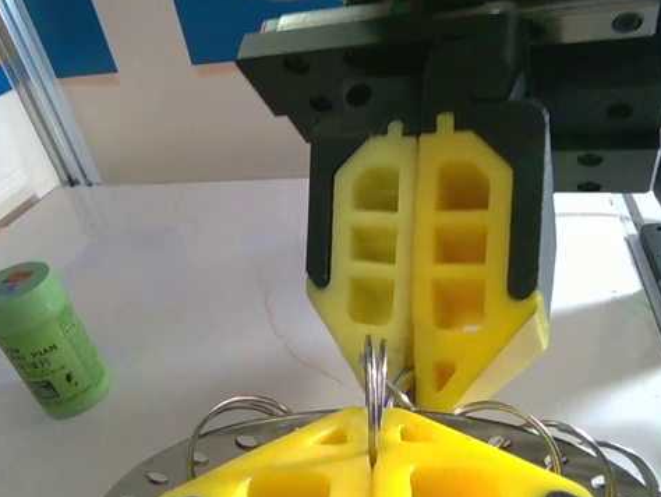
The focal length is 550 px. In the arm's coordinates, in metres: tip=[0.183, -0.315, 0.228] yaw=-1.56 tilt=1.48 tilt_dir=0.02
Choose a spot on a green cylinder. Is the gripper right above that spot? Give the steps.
Green cylinder: pixel (23, 305)
Where the gripper would land: below the image
Gap right in the image ≈ -0.242 m
Gap up in the image ≈ 0.210 m
Image right, in the arm's axes = (cos(yaw), sin(yaw)) = (cos(-1.56), sin(-1.56)) = (0.011, -1.000)
Image up, in the arm's axes = (-sin(yaw), cos(yaw)) = (1.000, 0.011)
Move = gap right × image right + gap up × image up = -0.242 × (0.011, -1.000) + 0.210 × (1.000, 0.011) = (0.207, 0.244) m
New position = tip + move = (0.183, -0.315) + (0.207, 0.244) = (0.390, -0.071) m
Distance to move = √(0.207² + 0.244²) = 0.320 m
Lined up (within 0.02 m)? 0.320 ≥ 0.02, so no
